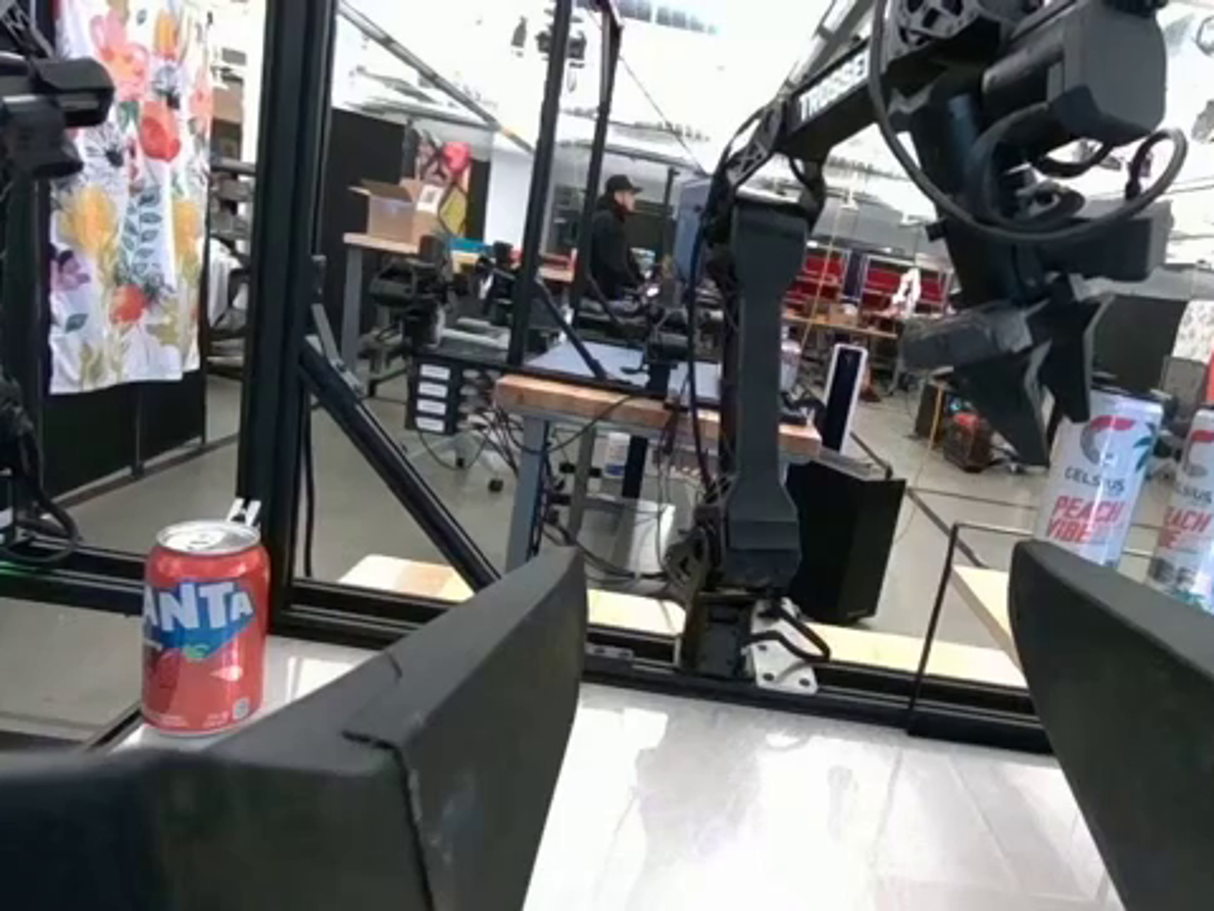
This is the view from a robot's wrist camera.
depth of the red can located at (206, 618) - 47.2 cm.
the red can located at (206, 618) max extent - 12.4 cm.
